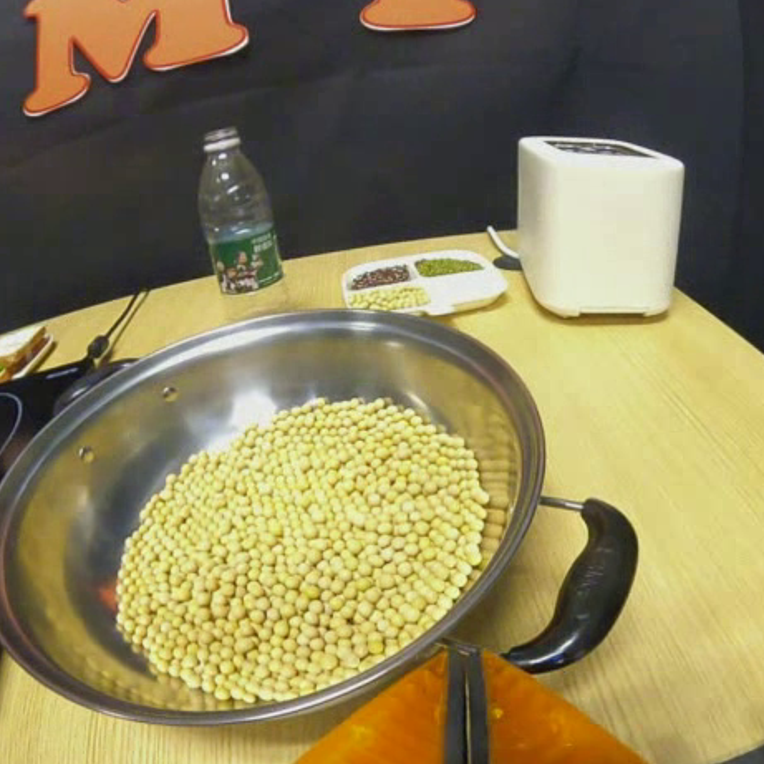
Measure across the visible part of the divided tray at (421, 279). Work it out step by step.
Actual span ≈ 15.9 cm
Opposite edges: (344, 293), (502, 277)
Span in the image = √((502 - 344)² + (293 - 277)²) = 159 px
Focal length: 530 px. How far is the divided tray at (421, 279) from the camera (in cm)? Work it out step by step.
Distance from the camera = focal length · actual span / span in the image = 530 · 15.9 / 159 = 53.0 cm
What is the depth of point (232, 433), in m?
0.320
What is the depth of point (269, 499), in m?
0.273
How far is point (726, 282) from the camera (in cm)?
82.0
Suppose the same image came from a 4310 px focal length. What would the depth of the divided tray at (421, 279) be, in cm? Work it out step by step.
Distance from the camera = focal length · actual span / span in the image = 4310 · 15.9 / 159 = 431.0 cm
